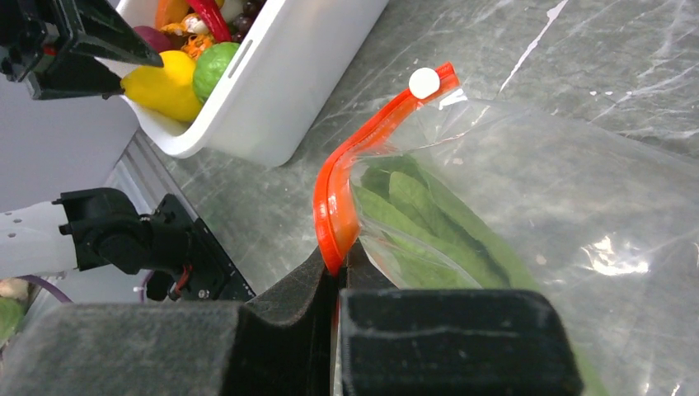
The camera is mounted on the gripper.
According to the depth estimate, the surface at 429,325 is 0.032 m from the camera.
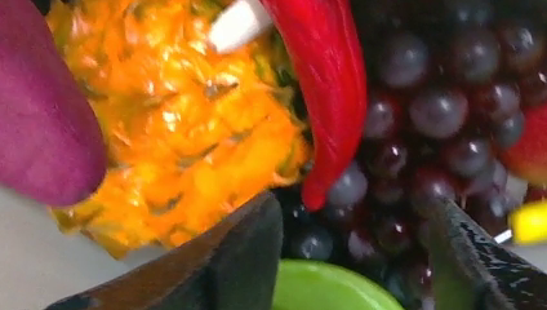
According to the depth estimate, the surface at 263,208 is 0.130 m from the camera.
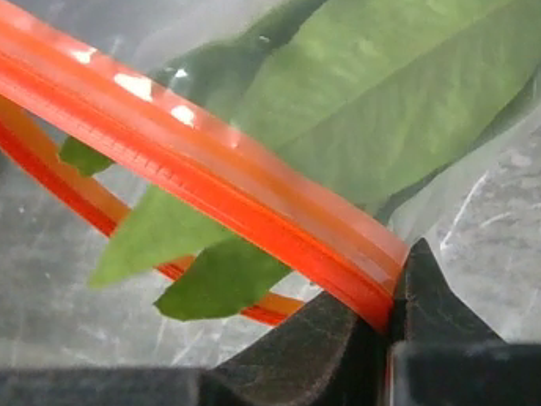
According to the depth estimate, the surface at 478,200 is 0.336 m from the camera.
